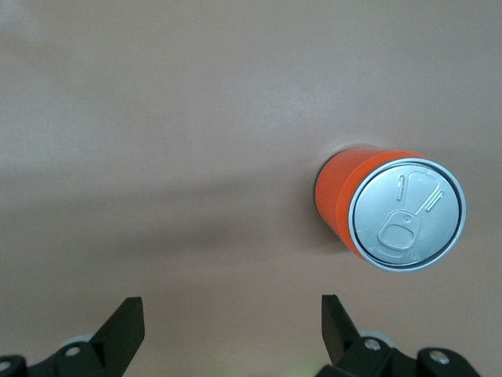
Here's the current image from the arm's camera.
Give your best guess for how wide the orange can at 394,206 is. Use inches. 6.5 in
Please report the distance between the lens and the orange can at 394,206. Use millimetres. 419 mm
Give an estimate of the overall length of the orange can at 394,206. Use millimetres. 249 mm
